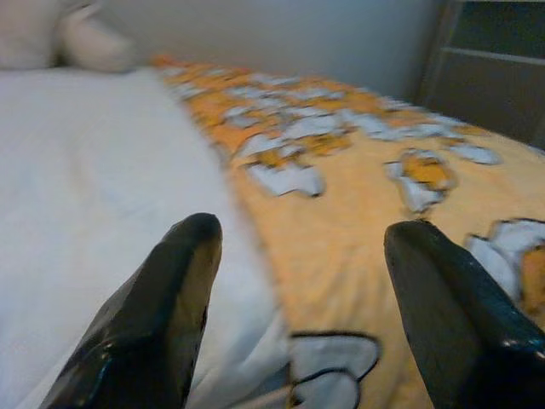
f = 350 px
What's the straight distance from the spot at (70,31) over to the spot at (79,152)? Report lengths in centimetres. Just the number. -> 59.2
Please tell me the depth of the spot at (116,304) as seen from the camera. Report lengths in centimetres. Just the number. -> 6.5
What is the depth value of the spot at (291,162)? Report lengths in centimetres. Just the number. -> 59.1
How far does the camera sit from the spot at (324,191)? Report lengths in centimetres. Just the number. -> 50.3
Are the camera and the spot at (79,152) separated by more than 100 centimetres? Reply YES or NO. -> NO
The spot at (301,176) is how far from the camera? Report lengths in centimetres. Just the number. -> 53.6
